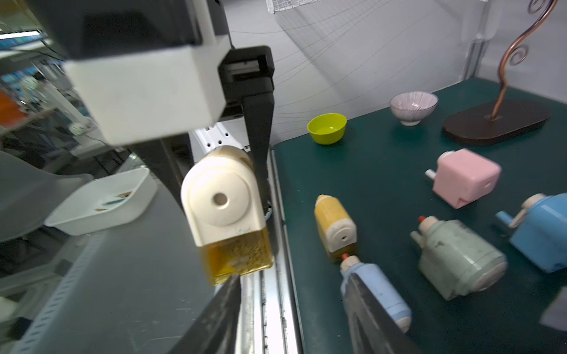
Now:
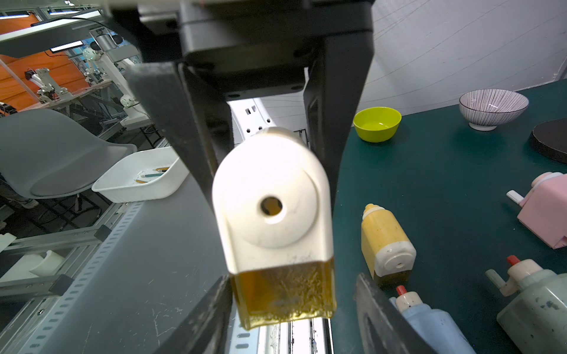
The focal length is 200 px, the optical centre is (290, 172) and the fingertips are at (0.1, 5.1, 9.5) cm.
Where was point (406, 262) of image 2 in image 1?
[349, 235]
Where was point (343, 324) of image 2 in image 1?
[308, 299]
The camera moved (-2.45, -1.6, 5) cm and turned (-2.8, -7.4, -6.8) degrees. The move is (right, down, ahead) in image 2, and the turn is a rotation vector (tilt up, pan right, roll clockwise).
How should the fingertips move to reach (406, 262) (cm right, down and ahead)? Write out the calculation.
Same point in image 1: (349, 235)
Lens distortion: small
With the camera's turn undone = (349, 235) rotated by (2.8, 7.4, 6.8) degrees = (369, 235)
Disparity in x = 369 - 406 = -37 px
Pixels from centre = 369 - 290 = 79 px
Depth = (focal length * move right - pixels from centre * move ahead) / disparity = (200 * (-2.45) - 79 * 5) / (-37) = (-490 - 395) / (-37) = -885 / (-37) = 23.9 cm
Right of the camera: about 13.8 cm
Down from the camera: about 10.1 cm
Offset = (right, down, depth) - fingertips = (13.8, 10.1, 23.9) - (0.1, 5.1, 9.5) = (13.7, 5.0, 14.4) cm
Would the fingertips close on that exact spot? no
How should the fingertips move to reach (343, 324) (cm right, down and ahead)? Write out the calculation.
Same point in image 1: (308, 299)
Lens distortion: small
With the camera's turn undone = (308, 299) rotated by (2.8, 7.4, 6.8) degrees = (319, 290)
Disparity in y = 290 - 324 = -34 px
Pixels from centre = 290 - 172 = 118 px
Depth = (focal length * move down - pixels from centre * move ahead) / disparity = (200 * (-1.6) - 118 * 5) / (-34) = (-320 - 590) / (-34) = -910 / (-34) = 26.8 cm
Right of the camera: about 7.1 cm
Down from the camera: about 19.1 cm
Offset = (right, down, depth) - fingertips = (7.1, 19.1, 26.8) - (0.1, 5.1, 9.5) = (7.0, 14.0, 17.3) cm
Would the fingertips close on that exact spot? no
